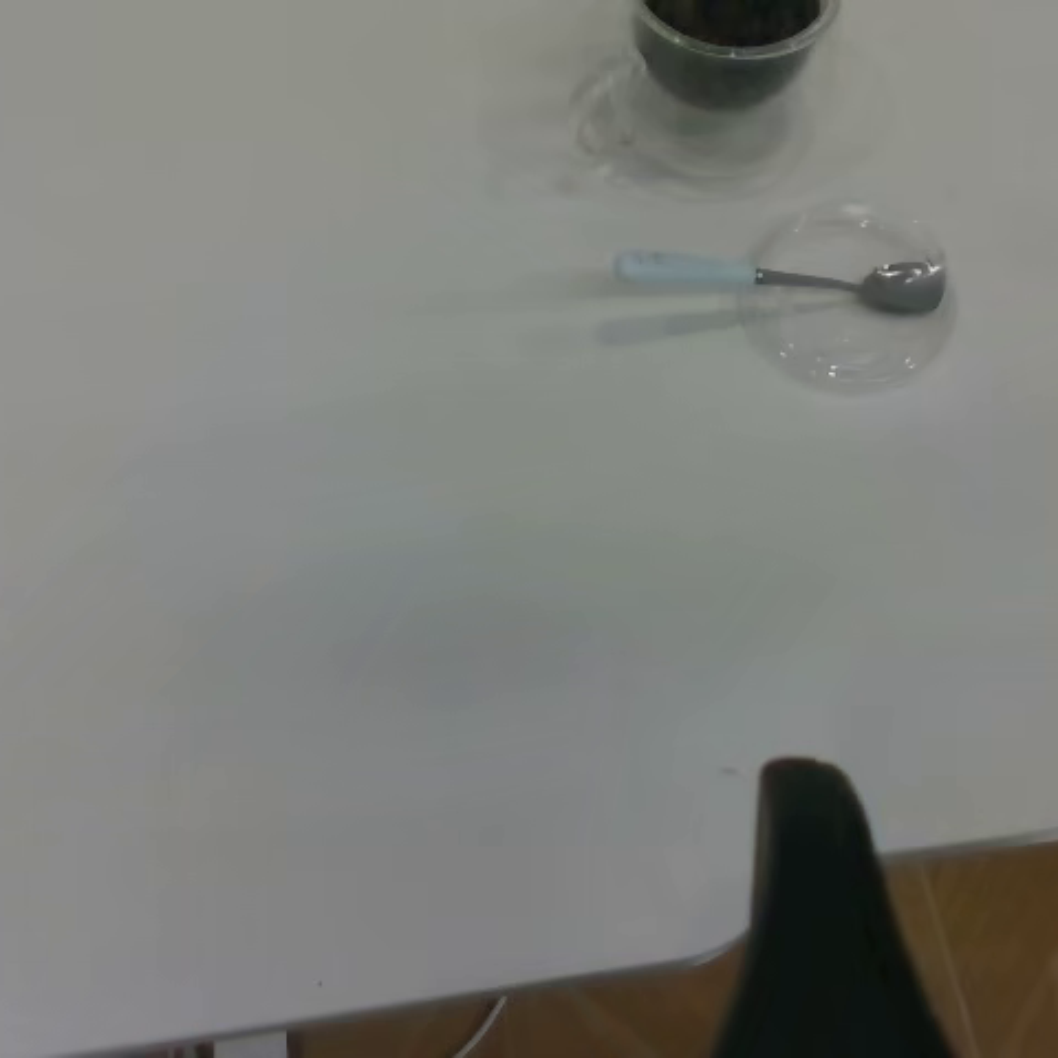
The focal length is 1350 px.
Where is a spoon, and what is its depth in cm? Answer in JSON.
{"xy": [909, 285], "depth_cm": 55.4}
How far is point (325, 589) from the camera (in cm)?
49.5
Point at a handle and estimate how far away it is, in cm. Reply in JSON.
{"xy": [640, 265], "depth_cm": 55.5}
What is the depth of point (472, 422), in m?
0.527
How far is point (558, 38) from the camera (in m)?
0.611
